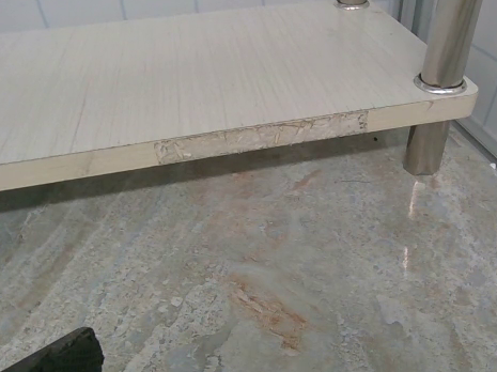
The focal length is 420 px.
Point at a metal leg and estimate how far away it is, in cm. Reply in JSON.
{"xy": [426, 139], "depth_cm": 27.4}
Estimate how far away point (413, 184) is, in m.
0.286
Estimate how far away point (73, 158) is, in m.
0.209
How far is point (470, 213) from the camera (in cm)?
26.4
